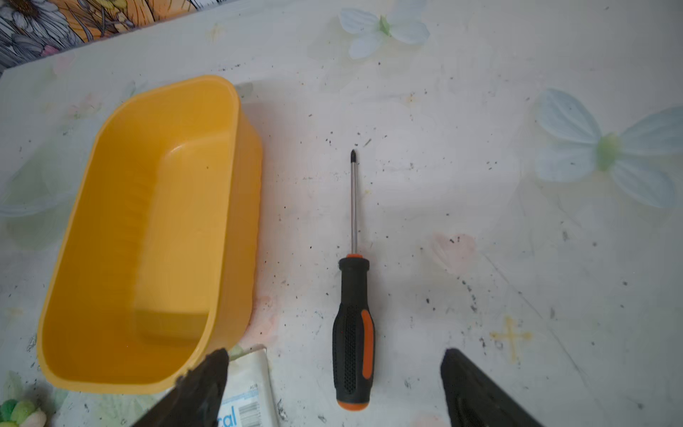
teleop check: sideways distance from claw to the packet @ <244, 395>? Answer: left: 0.071 m
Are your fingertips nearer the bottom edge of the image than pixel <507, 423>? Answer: no
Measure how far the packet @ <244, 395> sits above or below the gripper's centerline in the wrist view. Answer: down: 0.114 m
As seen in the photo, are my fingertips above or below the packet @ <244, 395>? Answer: above
